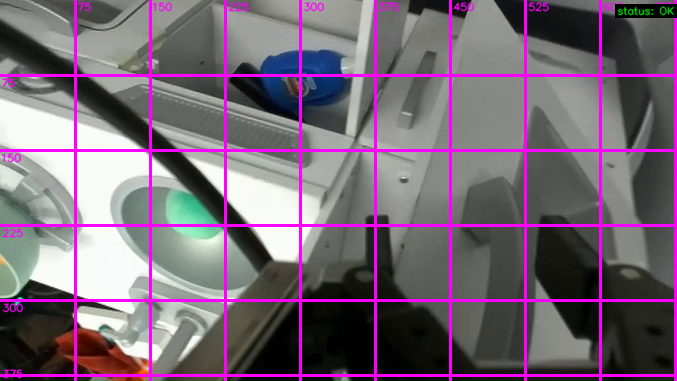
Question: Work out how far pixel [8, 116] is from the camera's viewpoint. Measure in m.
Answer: 0.46 meters.

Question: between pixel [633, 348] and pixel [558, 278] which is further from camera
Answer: Pixel [558, 278].

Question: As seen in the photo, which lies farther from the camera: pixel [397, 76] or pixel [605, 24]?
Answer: Pixel [605, 24].

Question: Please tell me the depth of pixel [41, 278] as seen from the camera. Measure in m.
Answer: 0.65 meters.

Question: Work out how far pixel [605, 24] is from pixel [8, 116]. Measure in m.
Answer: 0.65 meters.

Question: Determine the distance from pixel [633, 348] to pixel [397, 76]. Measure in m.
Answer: 0.46 meters.

